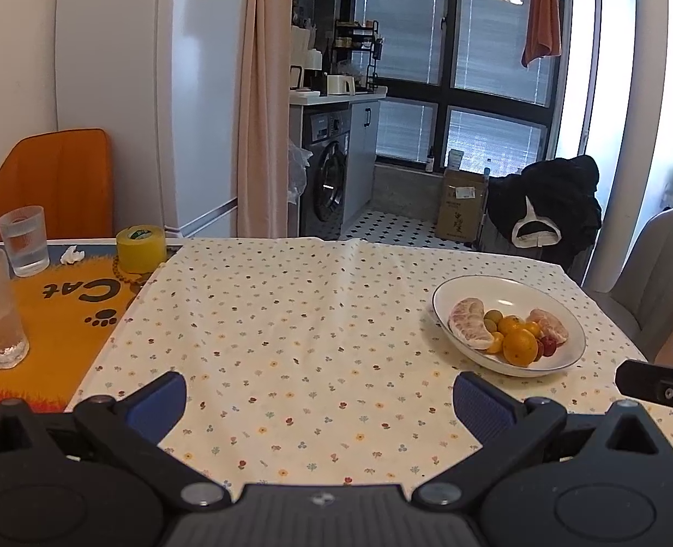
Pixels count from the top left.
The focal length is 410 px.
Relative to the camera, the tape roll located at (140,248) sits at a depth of 22.1 inches.
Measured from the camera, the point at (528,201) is 50.9 inches away.
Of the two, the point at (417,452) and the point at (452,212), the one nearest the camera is the point at (417,452).
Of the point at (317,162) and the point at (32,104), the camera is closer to the point at (32,104).
